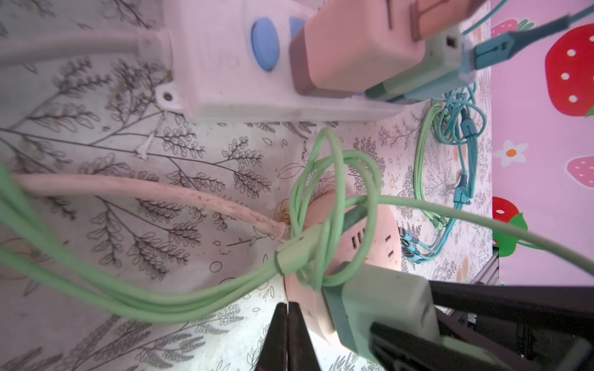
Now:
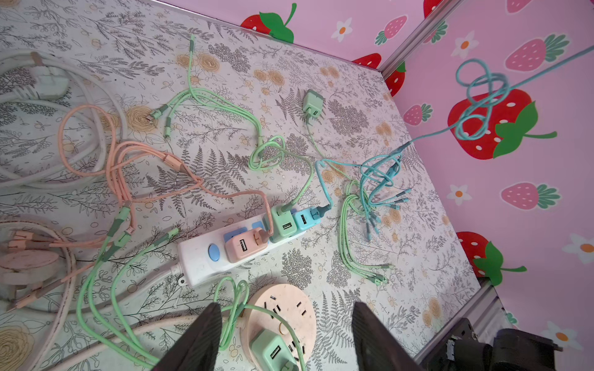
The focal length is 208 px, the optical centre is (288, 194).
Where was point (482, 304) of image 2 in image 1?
[490, 271]
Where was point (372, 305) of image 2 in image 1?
[426, 250]
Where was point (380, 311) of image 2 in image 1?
[431, 260]
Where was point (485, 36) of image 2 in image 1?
out of view
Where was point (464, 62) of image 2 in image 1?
out of view
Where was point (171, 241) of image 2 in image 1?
out of view
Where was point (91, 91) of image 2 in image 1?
out of view
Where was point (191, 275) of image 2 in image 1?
[202, 67]
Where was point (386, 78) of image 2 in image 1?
out of view
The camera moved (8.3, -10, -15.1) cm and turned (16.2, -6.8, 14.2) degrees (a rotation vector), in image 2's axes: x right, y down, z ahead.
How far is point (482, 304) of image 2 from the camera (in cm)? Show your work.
Same point in image 1: (490, 271)
Lens distortion: small, but non-square pixels can throw off triangulation
Estimated depth ≈ 55.1 cm
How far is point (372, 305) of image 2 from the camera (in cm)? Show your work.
Same point in image 1: (426, 250)
Lens distortion: small, but non-square pixels can throw off triangulation
Estimated depth ≈ 38.3 cm
